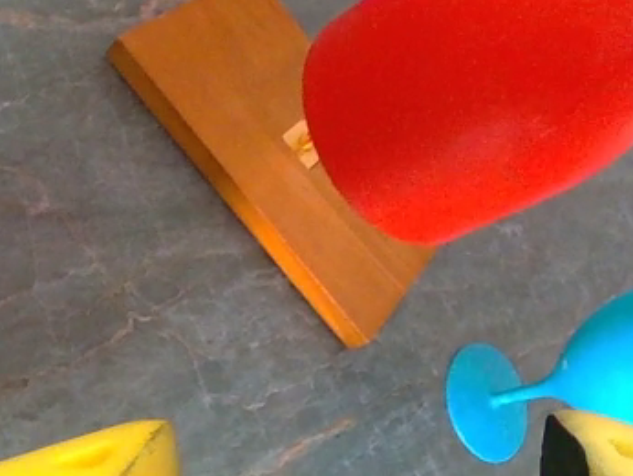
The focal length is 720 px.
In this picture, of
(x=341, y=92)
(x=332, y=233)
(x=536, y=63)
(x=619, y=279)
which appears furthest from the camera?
(x=619, y=279)

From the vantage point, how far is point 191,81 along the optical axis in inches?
15.30

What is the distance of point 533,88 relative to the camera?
0.166 m

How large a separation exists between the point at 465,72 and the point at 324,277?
237 mm

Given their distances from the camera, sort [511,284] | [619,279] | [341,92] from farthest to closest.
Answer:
[619,279] > [511,284] > [341,92]

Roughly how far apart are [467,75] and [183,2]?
30.3 cm

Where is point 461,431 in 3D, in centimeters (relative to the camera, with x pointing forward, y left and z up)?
(44.7, -9.0, -11.8)

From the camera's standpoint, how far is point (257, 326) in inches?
15.27

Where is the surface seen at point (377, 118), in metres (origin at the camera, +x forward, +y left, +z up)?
(0.191, -0.017, 0.032)

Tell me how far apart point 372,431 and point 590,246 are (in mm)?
305

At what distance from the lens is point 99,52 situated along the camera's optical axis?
0.386 meters

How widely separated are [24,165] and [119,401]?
11.8 centimetres

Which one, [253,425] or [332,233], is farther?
[332,233]

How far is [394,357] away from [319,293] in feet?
0.237

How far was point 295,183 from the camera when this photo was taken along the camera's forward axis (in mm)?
409

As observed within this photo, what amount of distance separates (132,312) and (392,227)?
0.590 feet

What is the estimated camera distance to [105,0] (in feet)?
1.306

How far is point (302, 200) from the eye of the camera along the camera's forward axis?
16.06 inches

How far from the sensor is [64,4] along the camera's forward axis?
38.2 centimetres

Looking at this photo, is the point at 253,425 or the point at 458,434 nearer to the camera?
the point at 253,425

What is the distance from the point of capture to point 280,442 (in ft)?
1.227

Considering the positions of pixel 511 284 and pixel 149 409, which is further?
pixel 511 284

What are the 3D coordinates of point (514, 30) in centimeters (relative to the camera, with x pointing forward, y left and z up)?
(16.3, -4.7, 4.9)
